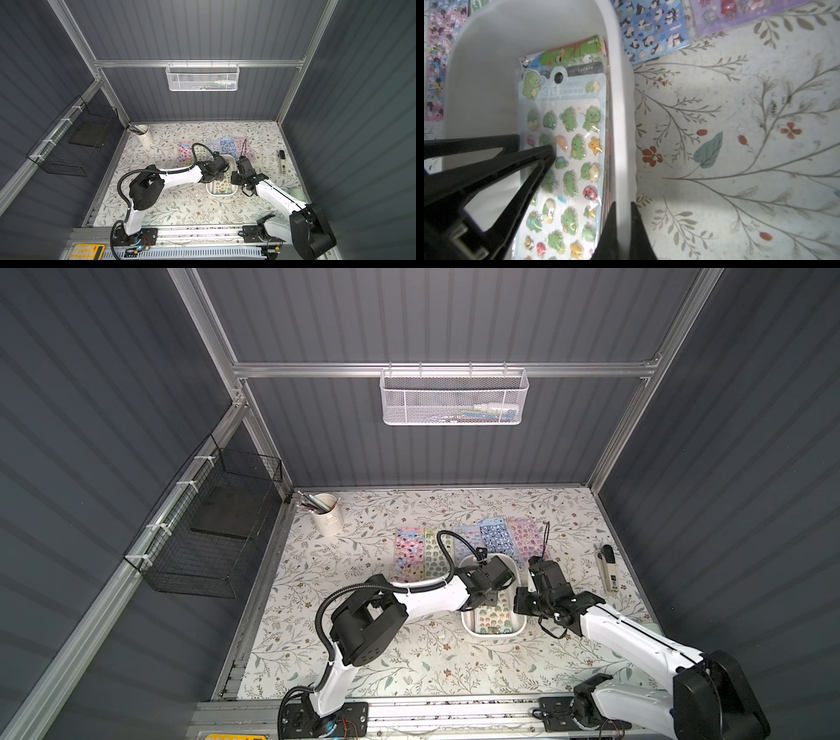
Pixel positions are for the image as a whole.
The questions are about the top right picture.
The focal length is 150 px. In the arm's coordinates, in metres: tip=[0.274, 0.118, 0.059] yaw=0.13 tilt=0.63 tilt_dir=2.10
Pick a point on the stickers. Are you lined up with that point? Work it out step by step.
Stickers: at (568, 140)
Going straight down, the gripper lands at: (626, 211)
Gap right in the image ≈ -0.047 m
Gap up in the image ≈ 0.042 m
Image right, in the arm's axes = (cos(yaw), sin(yaw)) = (cos(0.13), sin(0.13)) = (0.992, 0.130)
Image up, in the arm's axes = (-sin(yaw), cos(yaw)) = (-0.130, 0.992)
Move = gap right · image right + gap up · image up = -0.047 · (0.992, 0.130) + 0.042 · (-0.130, 0.992) = (-0.052, 0.036) m
Target = tip + move = (0.274, 0.118) + (-0.052, 0.036) = (0.222, 0.154) m
Length of the move = √((-0.052)² + 0.036²) = 0.063 m
Lined up (within 0.02 m)? 0.063 ≥ 0.02, so no
